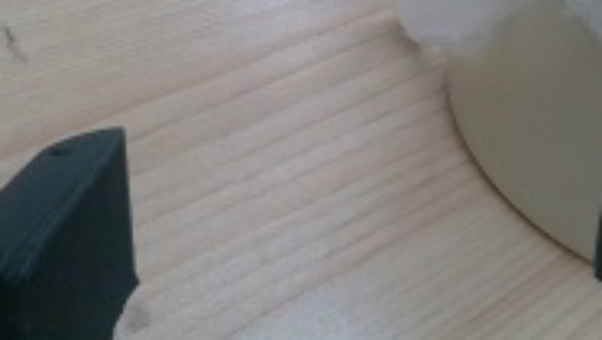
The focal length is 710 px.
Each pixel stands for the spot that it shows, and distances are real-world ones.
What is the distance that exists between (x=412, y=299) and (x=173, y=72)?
0.10m

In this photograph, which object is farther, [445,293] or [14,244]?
[445,293]

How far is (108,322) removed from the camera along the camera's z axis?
9.1 centimetres

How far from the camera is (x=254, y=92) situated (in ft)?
0.70

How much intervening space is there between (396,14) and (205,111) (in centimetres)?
7.8

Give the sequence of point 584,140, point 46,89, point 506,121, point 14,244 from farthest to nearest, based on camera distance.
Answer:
point 46,89, point 506,121, point 584,140, point 14,244

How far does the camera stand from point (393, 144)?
0.686 feet

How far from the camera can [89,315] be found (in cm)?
8.4

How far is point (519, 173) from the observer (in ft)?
0.62

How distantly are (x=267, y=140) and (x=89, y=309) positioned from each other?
124 millimetres

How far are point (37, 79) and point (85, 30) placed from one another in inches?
0.96

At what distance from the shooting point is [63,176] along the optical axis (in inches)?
3.33

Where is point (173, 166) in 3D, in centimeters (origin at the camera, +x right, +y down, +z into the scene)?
(-3.6, -0.1, 19.6)

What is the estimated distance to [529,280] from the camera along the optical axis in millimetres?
188

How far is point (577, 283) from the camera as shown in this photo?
0.618 feet

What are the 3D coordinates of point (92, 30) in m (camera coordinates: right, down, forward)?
(-0.067, -0.045, 0.222)

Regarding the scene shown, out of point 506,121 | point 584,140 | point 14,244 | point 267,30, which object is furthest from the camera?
point 267,30

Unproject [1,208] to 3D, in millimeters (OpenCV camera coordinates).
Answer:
(-33, 4, 77)

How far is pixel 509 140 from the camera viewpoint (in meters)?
0.19

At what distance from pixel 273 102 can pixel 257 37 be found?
0.03m

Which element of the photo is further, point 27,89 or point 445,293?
point 27,89

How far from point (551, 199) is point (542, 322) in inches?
1.24
